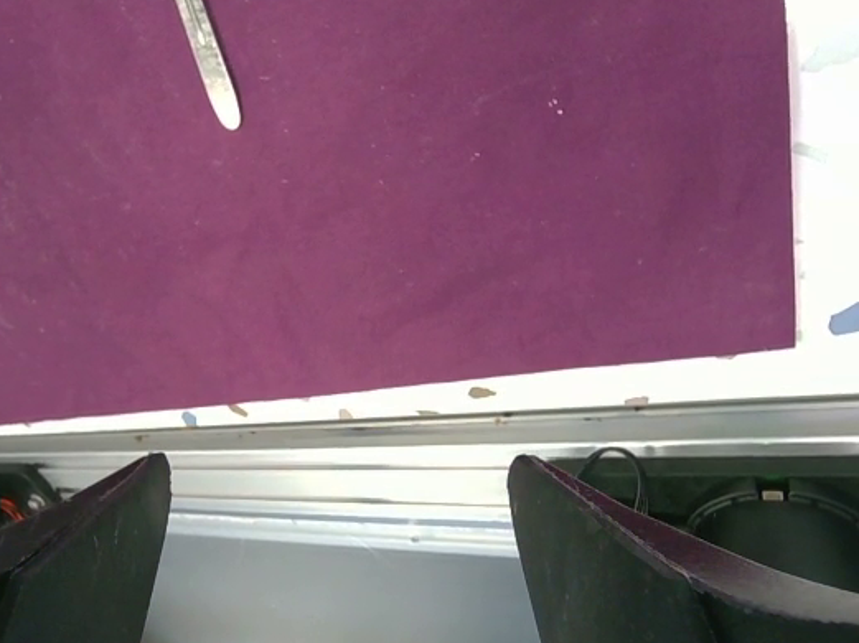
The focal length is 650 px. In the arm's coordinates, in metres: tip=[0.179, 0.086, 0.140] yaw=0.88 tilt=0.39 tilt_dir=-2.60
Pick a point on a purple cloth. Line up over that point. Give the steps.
Purple cloth: pixel (475, 182)
Where the gripper would land: (470, 212)
Gap right in the image ≈ 0.000 m
Gap up in the image ≈ 0.012 m
Image right, in the arm's axes = (cos(yaw), sin(yaw)) = (cos(0.88), sin(0.88)) = (0.637, 0.771)
Image up, in the arm's axes = (-sin(yaw), cos(yaw)) = (-0.771, 0.637)
Move = gap right × image right + gap up × image up = 0.000 × (0.637, 0.771) + 0.012 × (-0.771, 0.637) = (-0.009, 0.008) m
Goal = tip + move = (0.179, 0.086) + (-0.009, 0.008) = (0.170, 0.094) m
Length of the move = √((-0.009)² + 0.008²) = 0.012 m
Lined up already (within 0.02 m)? 0.012 < 0.02, so yes
